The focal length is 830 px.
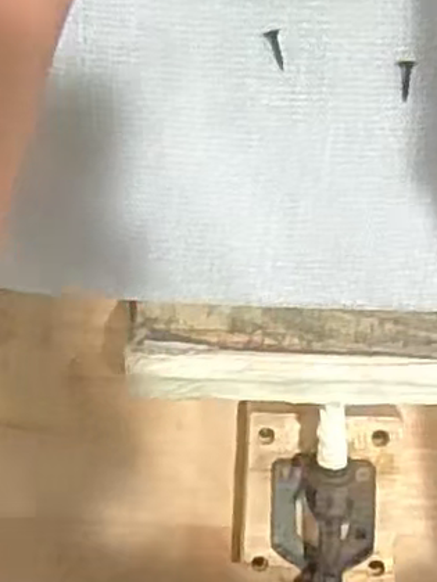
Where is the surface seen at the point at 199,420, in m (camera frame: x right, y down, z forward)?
(-0.012, 0.076, 0.504)

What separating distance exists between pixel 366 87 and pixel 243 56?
59 mm

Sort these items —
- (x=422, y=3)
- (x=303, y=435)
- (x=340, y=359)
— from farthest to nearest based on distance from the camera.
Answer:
(x=303, y=435) → (x=340, y=359) → (x=422, y=3)

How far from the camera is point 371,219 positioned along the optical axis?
0.400m

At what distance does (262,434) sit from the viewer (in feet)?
1.565

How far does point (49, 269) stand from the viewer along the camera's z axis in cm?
40.8

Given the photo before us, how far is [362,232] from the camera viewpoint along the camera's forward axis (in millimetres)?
401

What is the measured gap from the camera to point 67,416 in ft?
1.659

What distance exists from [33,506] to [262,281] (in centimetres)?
21.8

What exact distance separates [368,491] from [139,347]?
156 millimetres

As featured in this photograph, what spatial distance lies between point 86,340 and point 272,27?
21.8cm

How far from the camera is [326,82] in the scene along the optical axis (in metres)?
0.382

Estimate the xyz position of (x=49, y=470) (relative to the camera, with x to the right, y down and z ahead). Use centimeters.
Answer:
(-10.3, 10.8, 51.3)

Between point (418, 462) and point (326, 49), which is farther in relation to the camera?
point (418, 462)

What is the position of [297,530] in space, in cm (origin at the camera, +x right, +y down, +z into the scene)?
(4.3, 13.1, 48.5)

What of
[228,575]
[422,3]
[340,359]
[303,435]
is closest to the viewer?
[422,3]

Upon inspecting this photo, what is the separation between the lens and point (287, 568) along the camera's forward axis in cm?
49.0

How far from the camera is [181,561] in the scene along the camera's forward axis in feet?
1.722

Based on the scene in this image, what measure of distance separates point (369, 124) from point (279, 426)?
7.06 inches

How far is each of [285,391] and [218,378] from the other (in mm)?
33

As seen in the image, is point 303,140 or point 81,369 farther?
point 81,369

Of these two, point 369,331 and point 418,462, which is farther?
point 418,462

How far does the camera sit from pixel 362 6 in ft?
1.223
